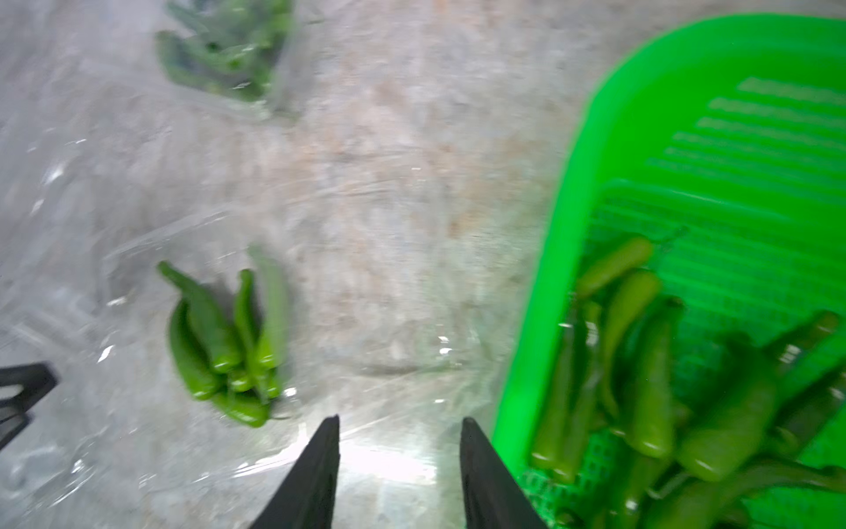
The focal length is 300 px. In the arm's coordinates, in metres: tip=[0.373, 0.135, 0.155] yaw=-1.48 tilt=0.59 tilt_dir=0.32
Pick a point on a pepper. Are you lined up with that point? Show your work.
Pepper: at (215, 335)
Spot straight below the gripper: (436, 352)
Gap right in the picture ≈ -0.175 m
Gap up in the picture ≈ 0.012 m
Picture right, in the arm's axes = (cos(yaw), sin(yaw)) = (cos(-1.48), sin(-1.48)) = (0.091, -0.996)
Picture up, in the arm's axes = (-sin(yaw), cos(yaw)) = (0.996, 0.091)
Move = gap right × picture right + gap up × picture up = -0.175 × (0.091, -0.996) + 0.012 × (0.996, 0.091) = (-0.004, 0.175) m
Goal = tip + move = (0.373, 0.135) + (-0.004, 0.175) = (0.369, 0.310) m
Distance to move = √((-0.004)² + 0.175²) = 0.175 m
Lined up (within 0.02 m)? 0.175 ≥ 0.02, so no
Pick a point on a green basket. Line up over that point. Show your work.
Green basket: at (709, 147)
Spot straight below the gripper: (436, 352)
Gap right in the picture ≈ 0.168 m
Gap up in the picture ≈ 0.126 m
Picture right, in the arm's axes = (cos(yaw), sin(yaw)) = (cos(-1.48), sin(-1.48)) = (0.091, -0.996)
Picture up, in the arm's axes = (-sin(yaw), cos(yaw)) = (0.996, 0.091)
Move = gap right × picture right + gap up × picture up = 0.168 × (0.091, -0.996) + 0.126 × (0.996, 0.091) = (0.141, -0.156) m
Goal = tip + move = (0.373, 0.135) + (0.141, -0.156) = (0.514, -0.021) m
Distance to move = √(0.141² + (-0.156)²) = 0.210 m
Lined up to begin with (within 0.02 m)? 0.210 ≥ 0.02, so no
